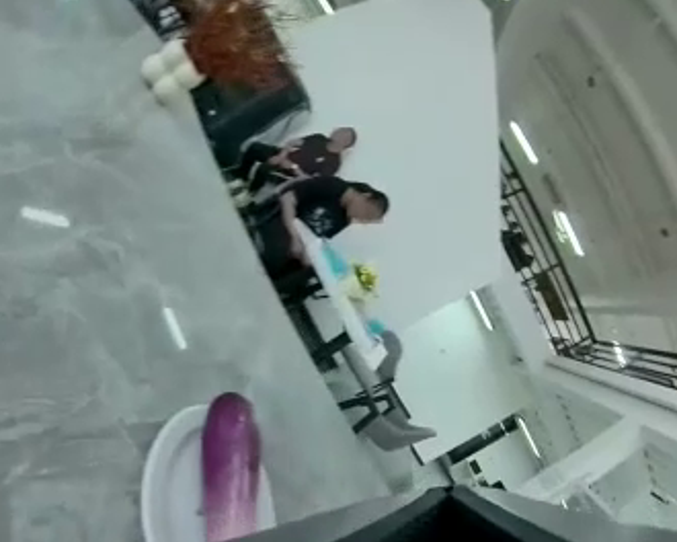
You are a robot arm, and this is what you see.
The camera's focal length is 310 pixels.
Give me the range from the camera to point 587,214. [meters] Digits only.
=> 5.63
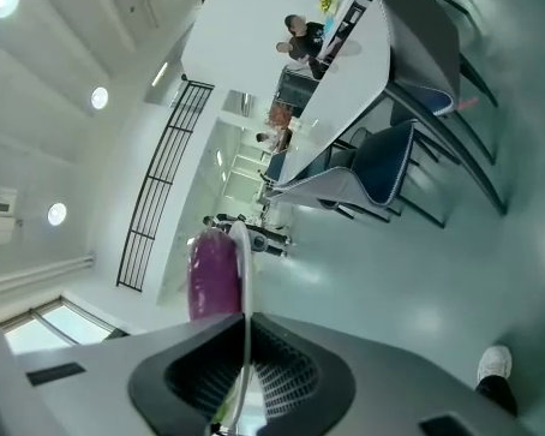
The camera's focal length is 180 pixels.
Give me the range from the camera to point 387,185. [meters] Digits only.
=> 0.68
